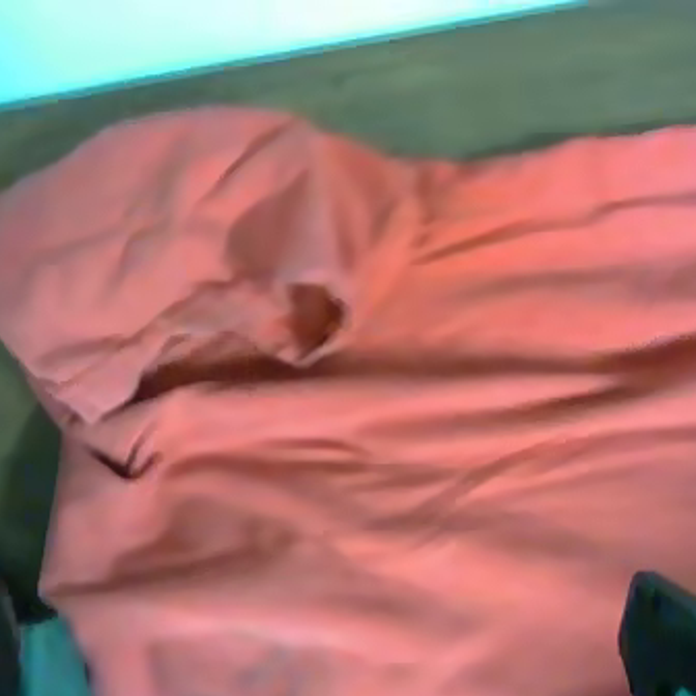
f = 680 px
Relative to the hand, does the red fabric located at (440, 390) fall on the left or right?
Right.
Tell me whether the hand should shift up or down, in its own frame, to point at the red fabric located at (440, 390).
Down.
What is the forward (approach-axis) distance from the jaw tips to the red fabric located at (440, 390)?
0.187 m.
